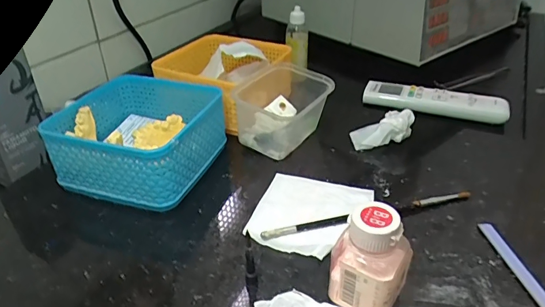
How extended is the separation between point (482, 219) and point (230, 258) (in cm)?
21.1

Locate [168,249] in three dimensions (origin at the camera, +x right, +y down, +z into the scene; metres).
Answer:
(-0.081, 0.075, 0.331)

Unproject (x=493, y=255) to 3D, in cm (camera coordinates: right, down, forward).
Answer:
(16.6, 7.7, 31.7)

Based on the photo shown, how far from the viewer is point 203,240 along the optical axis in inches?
13.33

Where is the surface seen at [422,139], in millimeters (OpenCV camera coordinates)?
(166, -16, 466)

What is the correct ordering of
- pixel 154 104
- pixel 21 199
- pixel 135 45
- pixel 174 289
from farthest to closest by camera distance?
pixel 135 45 > pixel 154 104 > pixel 21 199 > pixel 174 289

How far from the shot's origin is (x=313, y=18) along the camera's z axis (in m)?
0.684

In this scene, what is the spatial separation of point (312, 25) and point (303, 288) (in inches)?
19.84

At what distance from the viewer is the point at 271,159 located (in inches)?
16.98

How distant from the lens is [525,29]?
0.896m

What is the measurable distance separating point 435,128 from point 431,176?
0.115m

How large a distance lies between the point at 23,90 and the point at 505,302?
17.05 inches

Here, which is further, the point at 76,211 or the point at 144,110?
the point at 144,110

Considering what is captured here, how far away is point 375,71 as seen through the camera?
688mm

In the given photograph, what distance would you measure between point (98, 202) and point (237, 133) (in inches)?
6.08

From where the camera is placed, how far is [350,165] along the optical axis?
421mm

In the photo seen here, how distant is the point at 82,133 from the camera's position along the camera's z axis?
40.1 centimetres

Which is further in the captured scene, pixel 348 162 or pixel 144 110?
pixel 144 110

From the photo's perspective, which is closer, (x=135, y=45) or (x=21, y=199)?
(x=21, y=199)

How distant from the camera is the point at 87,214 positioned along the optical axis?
0.367m

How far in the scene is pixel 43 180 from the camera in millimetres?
417

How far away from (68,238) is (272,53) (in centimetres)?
31.9

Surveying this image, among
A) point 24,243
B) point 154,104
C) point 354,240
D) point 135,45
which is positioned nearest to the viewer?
point 354,240
